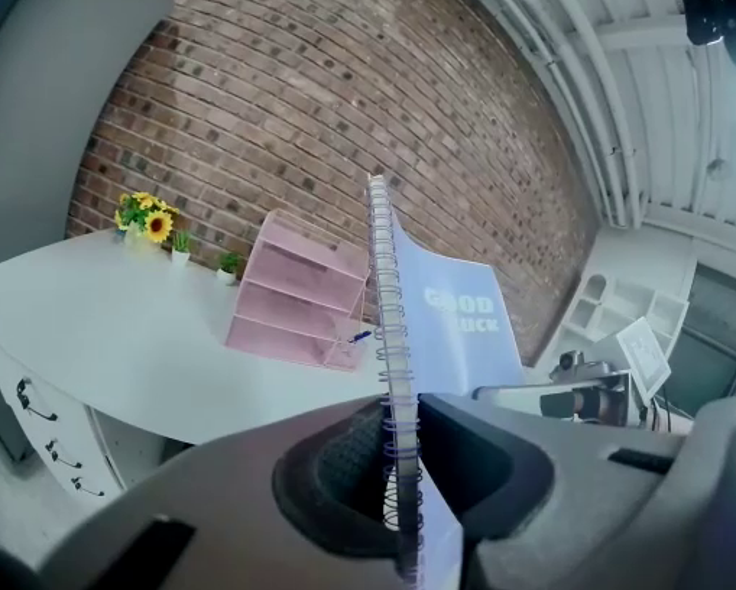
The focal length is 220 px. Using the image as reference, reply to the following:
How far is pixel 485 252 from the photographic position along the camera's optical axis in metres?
1.083

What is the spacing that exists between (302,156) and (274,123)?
0.150 meters

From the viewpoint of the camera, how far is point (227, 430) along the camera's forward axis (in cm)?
29.1

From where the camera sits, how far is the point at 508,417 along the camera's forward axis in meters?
0.065

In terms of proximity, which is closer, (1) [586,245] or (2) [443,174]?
(2) [443,174]

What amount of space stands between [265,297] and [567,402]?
568mm

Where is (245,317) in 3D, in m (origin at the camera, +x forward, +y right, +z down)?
(0.409, -0.241, 0.044)

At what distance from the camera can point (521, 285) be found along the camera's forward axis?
1318 millimetres

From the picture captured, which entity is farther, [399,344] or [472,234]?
[472,234]

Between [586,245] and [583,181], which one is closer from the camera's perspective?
[583,181]

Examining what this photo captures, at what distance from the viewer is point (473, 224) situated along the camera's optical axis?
98.7 cm

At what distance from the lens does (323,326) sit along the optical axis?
532 millimetres

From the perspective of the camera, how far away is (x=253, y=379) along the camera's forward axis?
402mm

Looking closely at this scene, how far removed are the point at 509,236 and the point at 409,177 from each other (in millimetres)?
754

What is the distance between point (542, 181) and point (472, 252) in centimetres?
78.3

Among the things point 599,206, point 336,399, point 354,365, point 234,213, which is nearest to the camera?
point 336,399

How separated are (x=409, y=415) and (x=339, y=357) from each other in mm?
481

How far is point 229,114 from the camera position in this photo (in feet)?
1.735

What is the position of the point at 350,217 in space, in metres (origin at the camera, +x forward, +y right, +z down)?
(0.795, -0.069, -0.289)

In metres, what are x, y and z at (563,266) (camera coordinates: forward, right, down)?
(1.482, 1.731, -0.246)

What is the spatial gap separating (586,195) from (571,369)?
7.682ft

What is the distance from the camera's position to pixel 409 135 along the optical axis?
0.732 meters

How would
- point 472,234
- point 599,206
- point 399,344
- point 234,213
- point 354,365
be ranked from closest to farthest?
1. point 399,344
2. point 354,365
3. point 234,213
4. point 472,234
5. point 599,206
